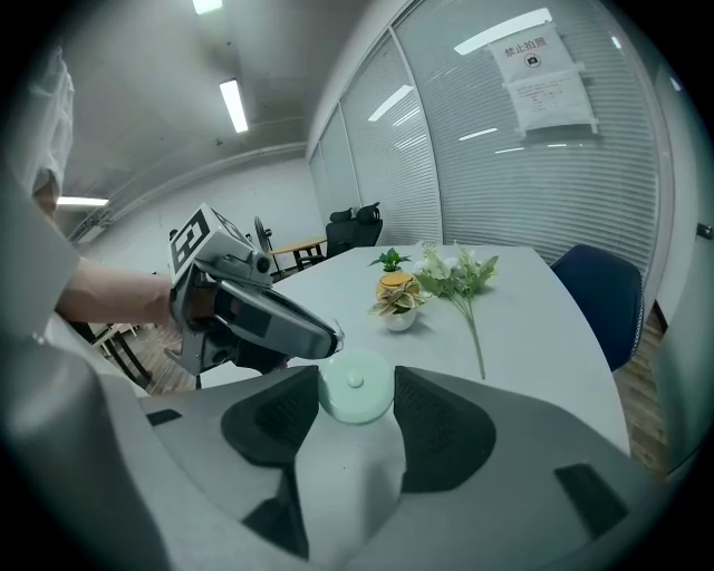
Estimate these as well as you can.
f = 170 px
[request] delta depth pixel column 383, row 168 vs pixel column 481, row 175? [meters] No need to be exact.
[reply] 0.7
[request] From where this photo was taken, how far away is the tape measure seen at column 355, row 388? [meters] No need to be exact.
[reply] 0.1
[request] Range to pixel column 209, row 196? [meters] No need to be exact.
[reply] 2.9
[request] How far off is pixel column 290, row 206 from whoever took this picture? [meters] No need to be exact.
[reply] 3.6
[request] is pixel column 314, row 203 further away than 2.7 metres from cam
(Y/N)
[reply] Y
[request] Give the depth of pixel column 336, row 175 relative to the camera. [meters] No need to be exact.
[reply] 2.3
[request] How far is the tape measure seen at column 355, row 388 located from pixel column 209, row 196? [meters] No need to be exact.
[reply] 4.8
